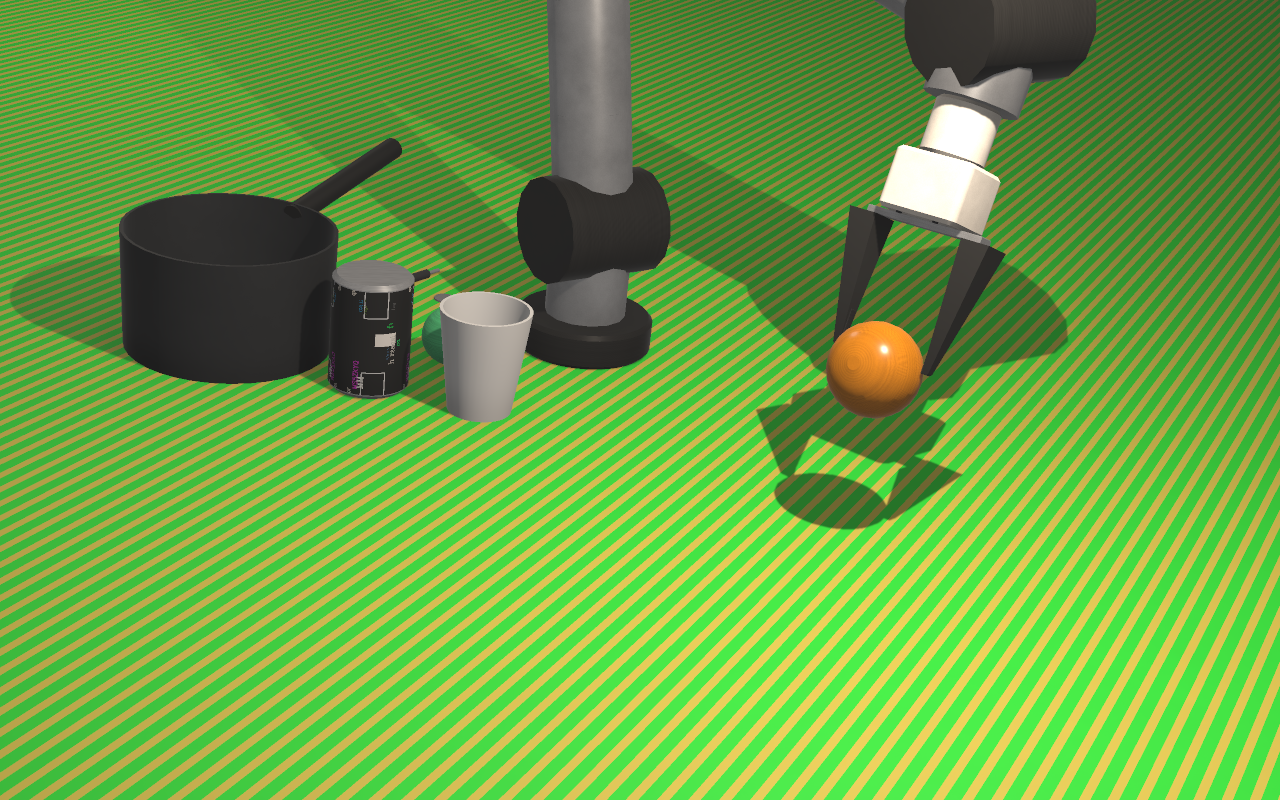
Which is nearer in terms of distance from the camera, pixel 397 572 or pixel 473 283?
pixel 397 572

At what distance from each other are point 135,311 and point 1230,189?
158.3cm

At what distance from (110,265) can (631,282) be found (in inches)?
21.52

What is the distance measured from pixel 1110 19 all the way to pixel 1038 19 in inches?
88.77

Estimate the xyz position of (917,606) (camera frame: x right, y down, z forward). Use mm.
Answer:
(218, 162, 1547)

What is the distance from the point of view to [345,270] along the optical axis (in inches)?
69.99

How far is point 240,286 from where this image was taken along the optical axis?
5.755 feet

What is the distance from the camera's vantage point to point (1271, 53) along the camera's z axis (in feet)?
11.634

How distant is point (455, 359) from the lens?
1749 mm

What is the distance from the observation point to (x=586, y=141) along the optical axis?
1.858 m

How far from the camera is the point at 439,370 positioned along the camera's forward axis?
1.870m

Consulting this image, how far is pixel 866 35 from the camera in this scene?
3.341 m

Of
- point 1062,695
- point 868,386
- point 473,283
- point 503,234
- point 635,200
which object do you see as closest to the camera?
point 1062,695

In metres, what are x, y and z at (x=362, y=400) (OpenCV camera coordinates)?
(-0.252, 0.000, 1.790)

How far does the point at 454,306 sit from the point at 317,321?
13.9cm

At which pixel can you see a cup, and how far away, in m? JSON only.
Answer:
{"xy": [483, 352], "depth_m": 1.736}

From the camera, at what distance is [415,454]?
1.700m

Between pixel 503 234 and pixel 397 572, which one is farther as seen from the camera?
pixel 503 234
